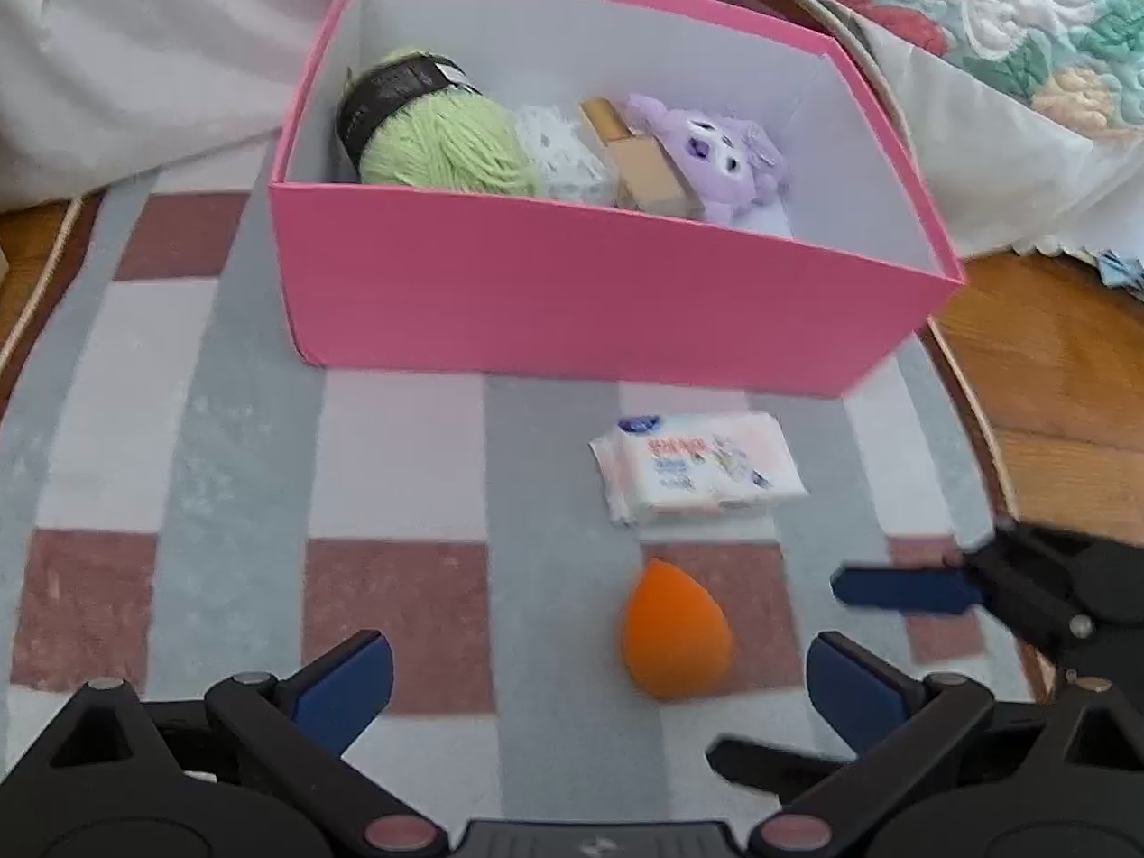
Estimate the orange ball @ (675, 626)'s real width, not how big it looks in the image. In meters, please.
0.043 meters
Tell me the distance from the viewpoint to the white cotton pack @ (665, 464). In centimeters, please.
27.6 centimeters
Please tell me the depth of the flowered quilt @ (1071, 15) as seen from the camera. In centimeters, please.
24.9 centimeters
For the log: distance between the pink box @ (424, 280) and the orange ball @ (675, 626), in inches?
6.1 inches
